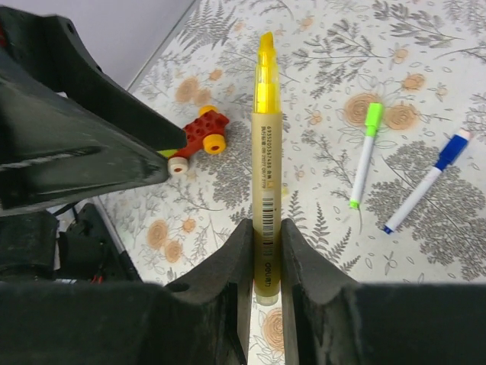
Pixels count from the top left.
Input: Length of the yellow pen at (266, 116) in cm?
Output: I'd put the yellow pen at (266, 116) at 10.3 cm.
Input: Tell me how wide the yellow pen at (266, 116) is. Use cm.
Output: I'd say 1.0 cm.
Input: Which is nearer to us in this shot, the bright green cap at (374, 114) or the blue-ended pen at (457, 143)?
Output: Pretty sure it's the blue-ended pen.
